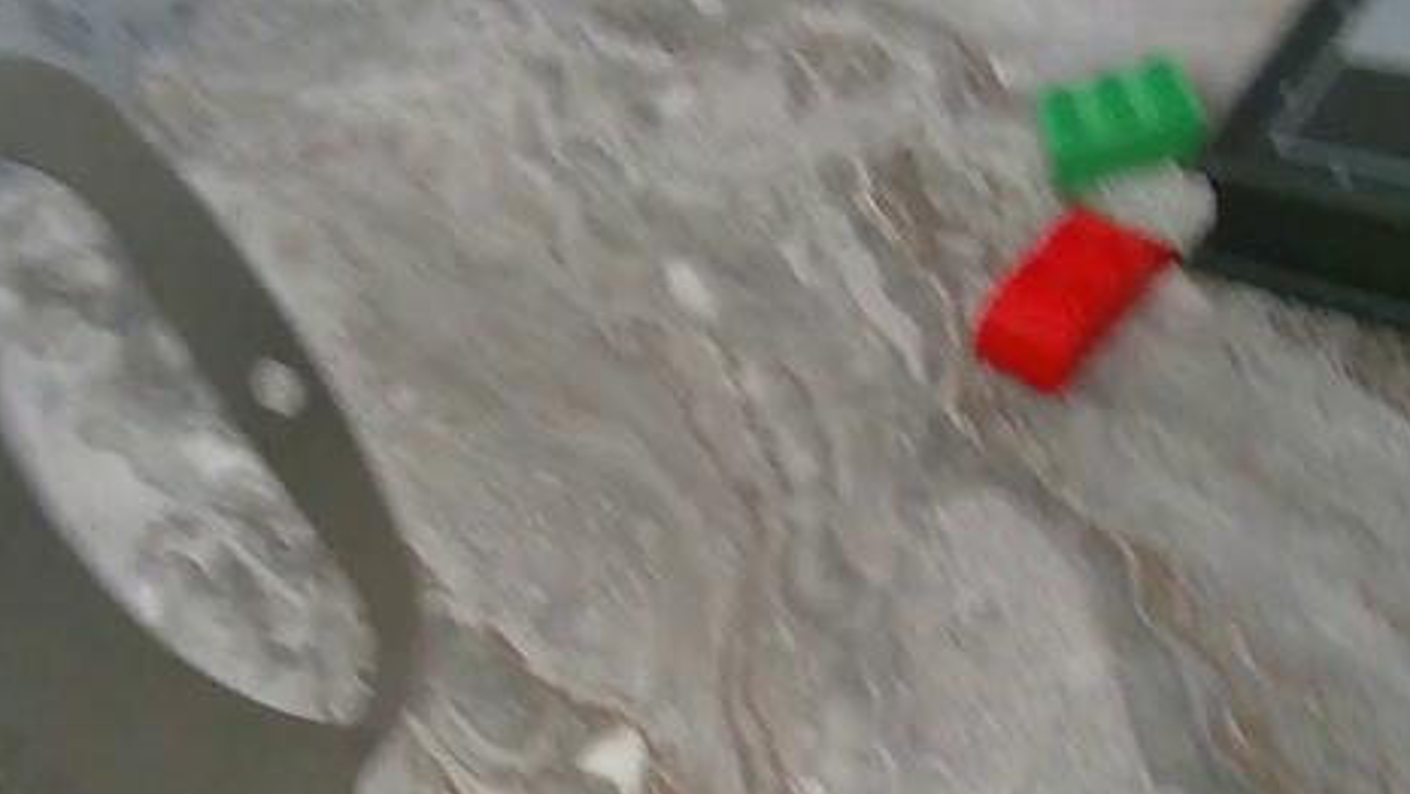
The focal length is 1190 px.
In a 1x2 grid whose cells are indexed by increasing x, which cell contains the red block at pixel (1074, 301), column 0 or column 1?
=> column 1
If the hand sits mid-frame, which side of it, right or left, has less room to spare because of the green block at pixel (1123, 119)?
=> right
